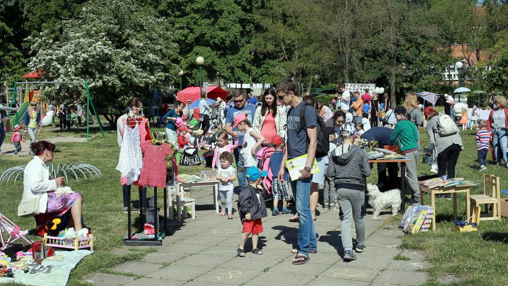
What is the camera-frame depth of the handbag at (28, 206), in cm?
794.5
